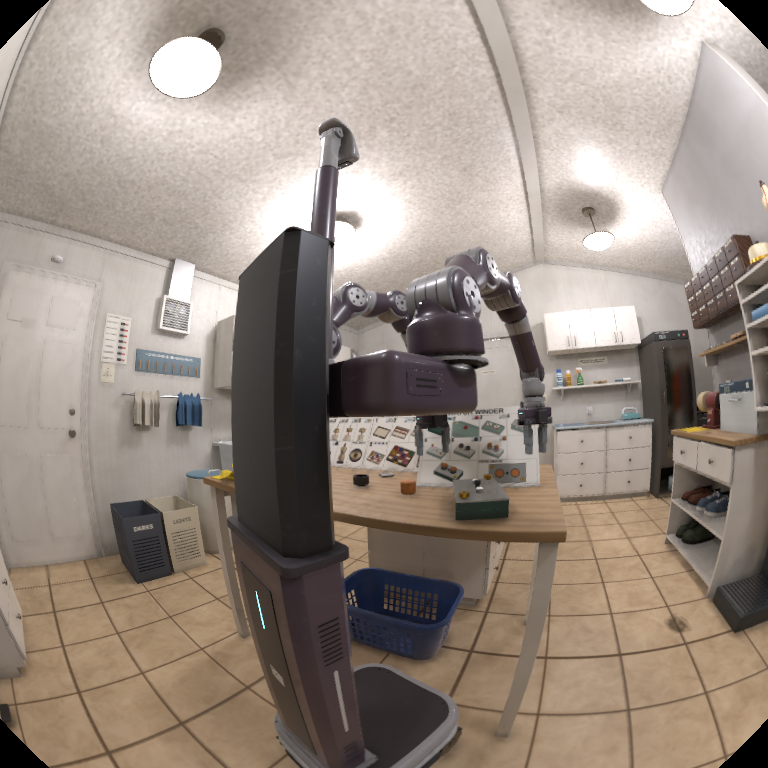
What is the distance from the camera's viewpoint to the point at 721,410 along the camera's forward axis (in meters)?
0.997

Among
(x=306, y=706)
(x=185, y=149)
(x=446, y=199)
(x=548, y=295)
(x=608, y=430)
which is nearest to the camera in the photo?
(x=306, y=706)

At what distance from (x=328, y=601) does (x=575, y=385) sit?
384.4 cm

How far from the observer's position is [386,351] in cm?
35.7

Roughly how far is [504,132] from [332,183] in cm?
199.6

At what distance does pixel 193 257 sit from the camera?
2202 millimetres

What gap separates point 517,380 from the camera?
3.717m

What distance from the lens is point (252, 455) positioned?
41.5cm

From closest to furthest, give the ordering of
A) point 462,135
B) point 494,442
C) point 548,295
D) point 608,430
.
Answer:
point 494,442, point 462,135, point 608,430, point 548,295

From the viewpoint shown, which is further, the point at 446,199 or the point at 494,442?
the point at 446,199

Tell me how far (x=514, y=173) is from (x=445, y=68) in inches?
47.74

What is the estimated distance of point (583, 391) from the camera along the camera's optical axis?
324.1cm

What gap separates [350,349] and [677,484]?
4197 mm

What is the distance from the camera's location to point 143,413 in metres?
1.818

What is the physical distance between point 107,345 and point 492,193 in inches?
134.79

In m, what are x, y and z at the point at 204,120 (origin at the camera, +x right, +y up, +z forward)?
(-1.024, 1.504, 1.072)

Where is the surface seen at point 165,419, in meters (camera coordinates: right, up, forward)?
(-1.807, -0.294, 2.083)

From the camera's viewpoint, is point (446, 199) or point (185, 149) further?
point (446, 199)

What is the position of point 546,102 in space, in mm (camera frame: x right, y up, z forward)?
(1071, 1855, 1204)

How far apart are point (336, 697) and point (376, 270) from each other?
344.9cm

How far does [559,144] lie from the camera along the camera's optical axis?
1.551m

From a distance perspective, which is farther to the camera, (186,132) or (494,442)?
(186,132)

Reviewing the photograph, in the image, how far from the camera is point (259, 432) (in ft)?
1.303
